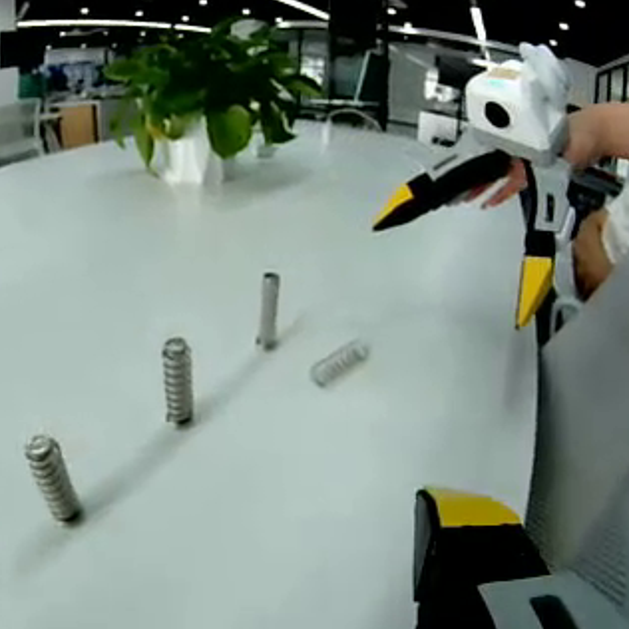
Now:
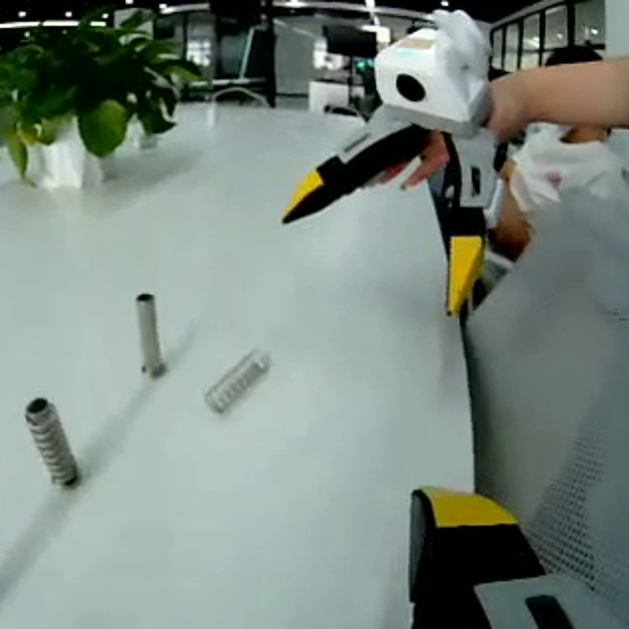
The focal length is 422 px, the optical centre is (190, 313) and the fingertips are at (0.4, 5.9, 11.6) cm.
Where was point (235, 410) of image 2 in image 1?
[335, 388]
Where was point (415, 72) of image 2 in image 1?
[502, 101]
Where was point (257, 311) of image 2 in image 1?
[361, 307]
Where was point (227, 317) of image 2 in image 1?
[334, 310]
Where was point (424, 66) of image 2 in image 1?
[511, 96]
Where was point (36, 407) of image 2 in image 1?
[175, 343]
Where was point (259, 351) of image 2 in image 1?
[361, 340]
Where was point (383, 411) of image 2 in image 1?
[459, 409]
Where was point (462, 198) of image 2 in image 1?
[537, 221]
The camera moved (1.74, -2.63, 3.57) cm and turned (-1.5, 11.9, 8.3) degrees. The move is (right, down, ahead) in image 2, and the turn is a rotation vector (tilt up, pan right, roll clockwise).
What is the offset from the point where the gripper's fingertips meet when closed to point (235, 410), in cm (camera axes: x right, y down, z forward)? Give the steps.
In image 1: (335, 388)
Lens distortion: small
Without the rotation = (335, 388) rotated by (1.5, -11.9, -8.3) degrees = (250, 359)
Disparity in y = 359 − 410 = -51 px
Pixels from centre = 359 − 313 = 46 px
Depth = (focal length × move down − pixels from centre × move ahead) ÷ disparity = (422 × (-2.63) − 46 × 3.57) ÷ (-51) = (-1109.86 − 164.22) ÷ (-51) = -1274.08 ÷ (-51) = 25.0 cm
Right of the camera ≈ 2.8 cm
Down from the camera ≈ 5.9 cm
Offset = (right, down, depth) − fingertips = (2.8, 5.9, 25.0) − (0.4, 5.9, 11.6) = (2.4, 0.0, 13.4) cm
Between the fingers? no
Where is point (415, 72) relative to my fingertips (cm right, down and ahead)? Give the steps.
In image 1: (502, 101)
Lens distortion: too large to triangulate
Depth by eye ≈ 20.7 cm
Right of the camera ≈ 14.2 cm
Down from the camera ≈ -15.2 cm
Offset = (right, down, depth) − fingertips = (14.2, -15.2, 20.7) − (0.4, 5.9, 11.6) = (13.8, -21.1, 9.1) cm
Between the fingers? no
